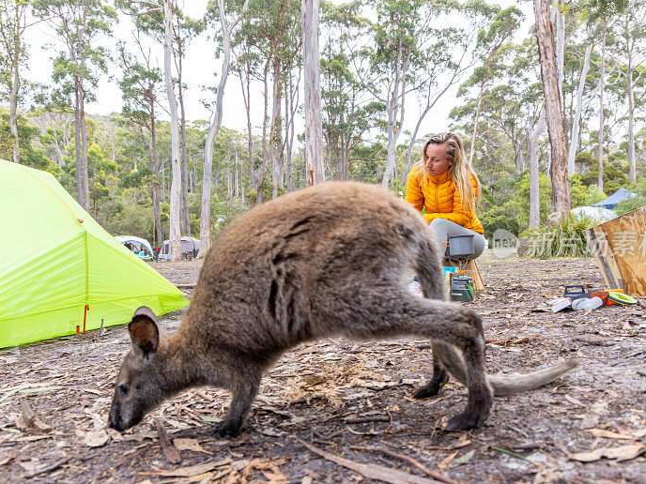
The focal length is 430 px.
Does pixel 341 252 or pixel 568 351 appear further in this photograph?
pixel 568 351

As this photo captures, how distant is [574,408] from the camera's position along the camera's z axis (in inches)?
85.6

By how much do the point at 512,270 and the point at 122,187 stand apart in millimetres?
30359

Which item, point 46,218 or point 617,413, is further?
point 46,218

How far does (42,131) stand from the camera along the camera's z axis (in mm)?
40049

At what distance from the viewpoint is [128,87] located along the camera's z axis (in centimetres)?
2680

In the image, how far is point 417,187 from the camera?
518cm

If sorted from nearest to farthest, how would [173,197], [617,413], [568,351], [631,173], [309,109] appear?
[617,413]
[568,351]
[309,109]
[173,197]
[631,173]

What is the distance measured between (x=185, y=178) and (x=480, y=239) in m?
23.6

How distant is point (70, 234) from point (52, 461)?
3180 mm

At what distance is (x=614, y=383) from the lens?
244 centimetres

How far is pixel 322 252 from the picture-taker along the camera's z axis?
2.10 metres

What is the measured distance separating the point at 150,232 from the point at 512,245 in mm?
27273

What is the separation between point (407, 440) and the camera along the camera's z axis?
6.70 feet

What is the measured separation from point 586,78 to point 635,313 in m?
34.5

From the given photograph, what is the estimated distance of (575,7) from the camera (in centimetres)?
1332

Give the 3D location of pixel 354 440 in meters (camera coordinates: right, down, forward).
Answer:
(0.15, 0.97, 2.11)

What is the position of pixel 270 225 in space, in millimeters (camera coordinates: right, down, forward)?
(-275, -87, 2285)

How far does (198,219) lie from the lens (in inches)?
1497

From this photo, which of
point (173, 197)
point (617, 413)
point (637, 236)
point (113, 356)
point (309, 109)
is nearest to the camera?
point (617, 413)

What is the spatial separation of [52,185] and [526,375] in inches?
221

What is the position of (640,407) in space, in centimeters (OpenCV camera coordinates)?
(153, 80, 207)

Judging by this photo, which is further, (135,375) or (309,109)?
(309,109)
